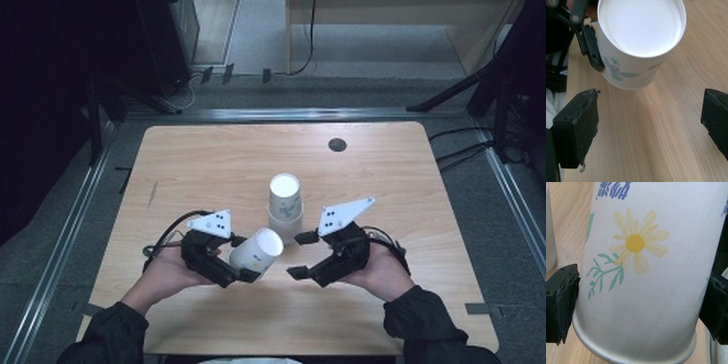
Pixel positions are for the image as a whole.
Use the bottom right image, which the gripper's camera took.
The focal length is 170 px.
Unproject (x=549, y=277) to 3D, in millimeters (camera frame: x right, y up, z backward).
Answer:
(-112, -5, -198)

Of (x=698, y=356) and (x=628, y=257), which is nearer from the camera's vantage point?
(x=628, y=257)

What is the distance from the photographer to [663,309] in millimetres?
63

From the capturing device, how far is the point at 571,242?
235 mm

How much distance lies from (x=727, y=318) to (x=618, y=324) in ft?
0.154

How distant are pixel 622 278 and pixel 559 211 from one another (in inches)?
9.98

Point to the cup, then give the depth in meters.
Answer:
(645, 258), 0.059 meters

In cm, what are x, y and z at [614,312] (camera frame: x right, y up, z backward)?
(-0.9, -1.6, -6.4)

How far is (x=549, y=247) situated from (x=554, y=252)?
0.073 ft

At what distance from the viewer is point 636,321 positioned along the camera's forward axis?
0.064 m

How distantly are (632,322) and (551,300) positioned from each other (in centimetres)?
3.3

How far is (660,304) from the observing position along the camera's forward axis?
2.44 inches

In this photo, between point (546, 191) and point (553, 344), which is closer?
point (546, 191)

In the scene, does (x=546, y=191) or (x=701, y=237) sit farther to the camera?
(x=546, y=191)

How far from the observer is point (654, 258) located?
5.9cm

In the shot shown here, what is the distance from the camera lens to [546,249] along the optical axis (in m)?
0.171

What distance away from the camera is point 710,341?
0.229 meters

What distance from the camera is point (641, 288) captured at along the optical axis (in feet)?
0.200
